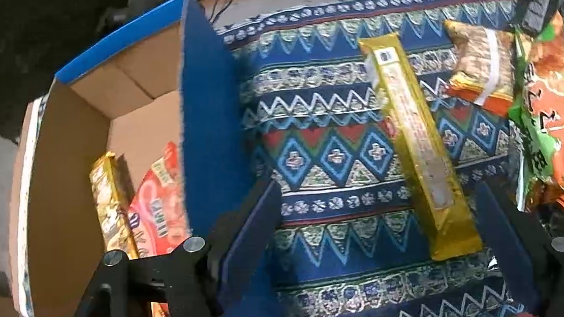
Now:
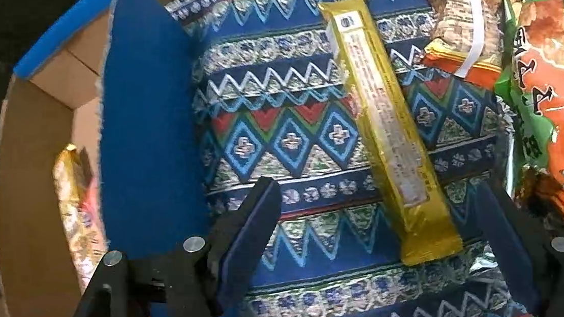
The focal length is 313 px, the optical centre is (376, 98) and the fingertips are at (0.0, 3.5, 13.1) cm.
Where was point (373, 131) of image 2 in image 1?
[409, 148]
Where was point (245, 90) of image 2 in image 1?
[294, 111]
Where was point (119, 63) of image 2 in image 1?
[187, 78]
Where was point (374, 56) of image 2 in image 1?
[409, 85]
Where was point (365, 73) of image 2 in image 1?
[402, 100]
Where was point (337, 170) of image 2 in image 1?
[375, 181]
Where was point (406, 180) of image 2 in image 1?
[437, 187]
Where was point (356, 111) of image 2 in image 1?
[393, 131]
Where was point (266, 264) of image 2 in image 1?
[313, 262]
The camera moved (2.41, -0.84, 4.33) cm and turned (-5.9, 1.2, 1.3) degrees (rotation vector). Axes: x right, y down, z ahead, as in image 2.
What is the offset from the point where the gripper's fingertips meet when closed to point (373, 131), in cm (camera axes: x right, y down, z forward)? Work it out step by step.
In image 1: (409, 148)
Lens distortion: small
With the camera's turn undone = (409, 148) rotated by (5.9, -1.2, -1.3) degrees = (403, 115)
Parallax in x = 403 − 373 = 30 px
Pixels from centre = 403 − 376 = 27 px
Depth = (focal length × move right − pixels from centre × move ahead) ÷ parallax = (313 × 2.41 − 27 × 4.33) ÷ 30 = (754.33 − 116.91) ÷ 30 = 637.42 ÷ 30 = 21.2 cm
Right of the camera = (x − centre x) × depth ÷ focal length = (373 − 376) × 21.2 ÷ 313 = -0.2 cm
Down from the camera = (y − centre y) × depth ÷ focal length = (131 − 98) × 21.2 ÷ 313 = 2.2 cm
Offset = (right, down, depth) − fingertips = (-0.2, 2.2, 21.2) − (0.0, 3.5, 13.1) = (-0.2, -1.3, 8.1) cm
Between the fingers? no
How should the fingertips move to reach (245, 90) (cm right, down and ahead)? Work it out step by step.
In image 1: (294, 111)
Lens distortion: too large to triangulate
Depth by eye ≈ 23.8 cm
Right of the camera ≈ -10.7 cm
Down from the camera ≈ -0.6 cm
Offset = (right, down, depth) − fingertips = (-10.7, -0.6, 23.8) − (0.0, 3.5, 13.1) = (-10.7, -4.1, 10.7) cm
Between the fingers? no
